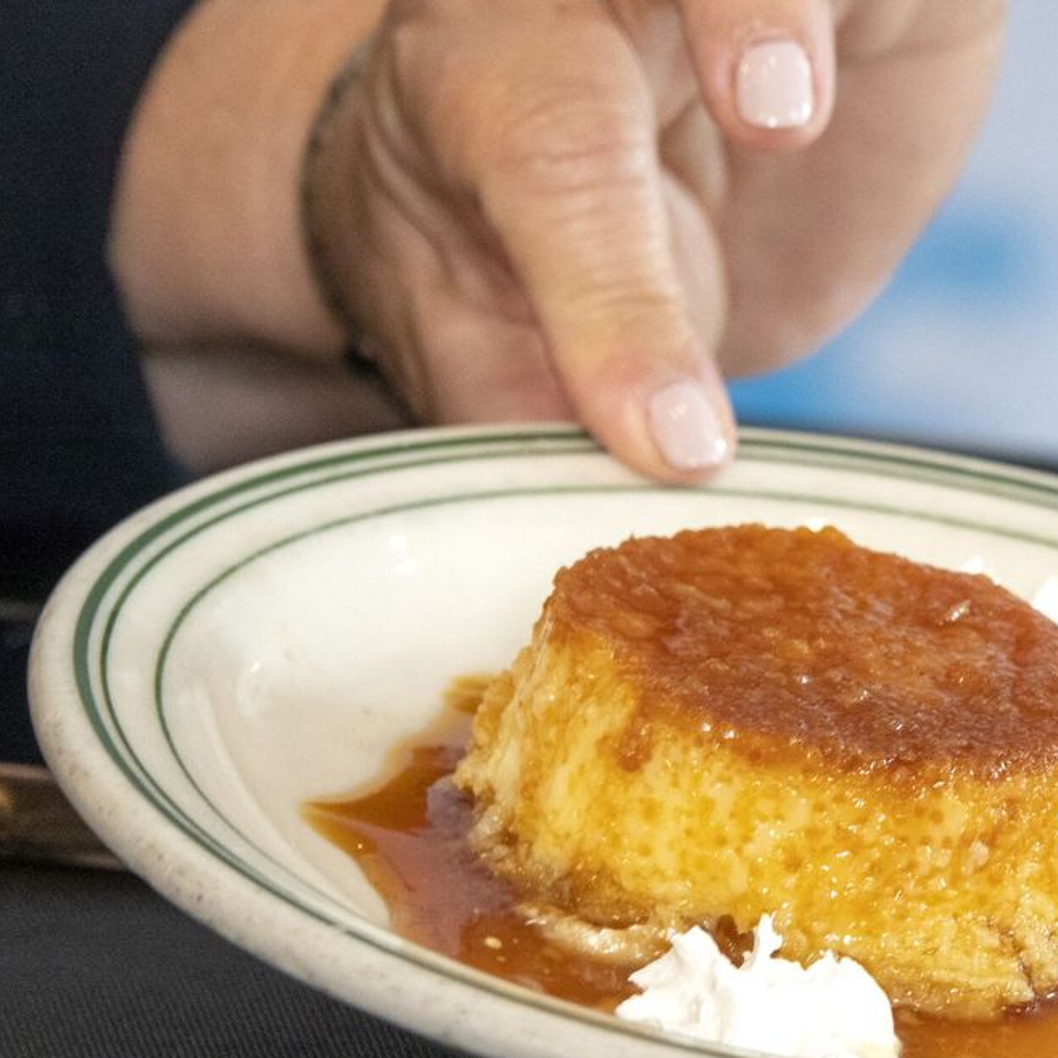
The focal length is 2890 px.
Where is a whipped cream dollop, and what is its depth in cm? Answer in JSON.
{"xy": [767, 1002], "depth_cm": 31.7}
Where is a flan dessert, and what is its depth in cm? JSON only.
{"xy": [815, 770], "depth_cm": 34.3}
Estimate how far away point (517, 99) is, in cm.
46.1
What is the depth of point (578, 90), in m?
0.46
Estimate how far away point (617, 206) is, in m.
0.46
